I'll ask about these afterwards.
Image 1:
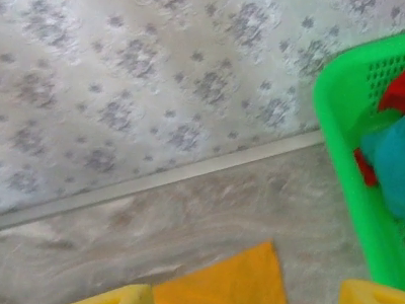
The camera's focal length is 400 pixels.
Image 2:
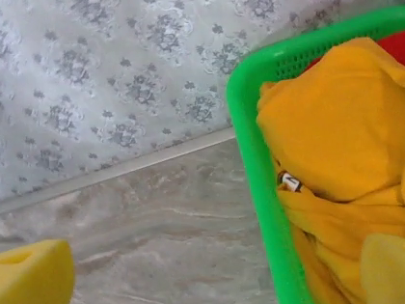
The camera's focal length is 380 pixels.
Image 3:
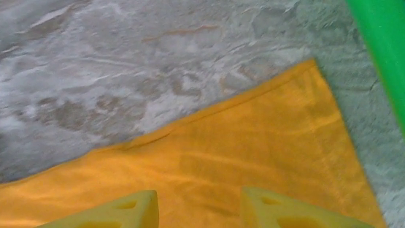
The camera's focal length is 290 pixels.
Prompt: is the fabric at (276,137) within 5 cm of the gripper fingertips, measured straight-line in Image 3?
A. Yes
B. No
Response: B.

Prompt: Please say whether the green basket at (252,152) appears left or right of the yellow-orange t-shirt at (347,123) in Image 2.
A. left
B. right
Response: A.

